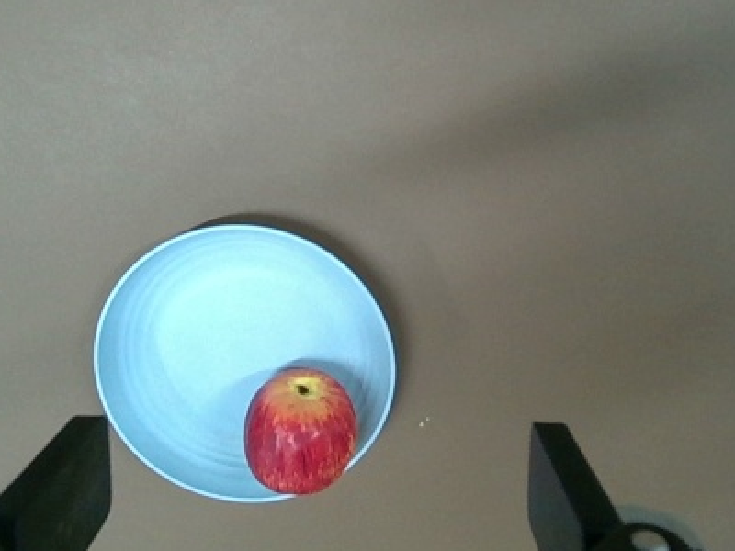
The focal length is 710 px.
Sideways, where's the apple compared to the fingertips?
Left 28mm
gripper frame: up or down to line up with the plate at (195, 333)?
Down
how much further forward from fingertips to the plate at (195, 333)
314mm
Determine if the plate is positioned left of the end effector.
Yes
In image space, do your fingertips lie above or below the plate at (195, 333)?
Below
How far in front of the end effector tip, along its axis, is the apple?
261mm
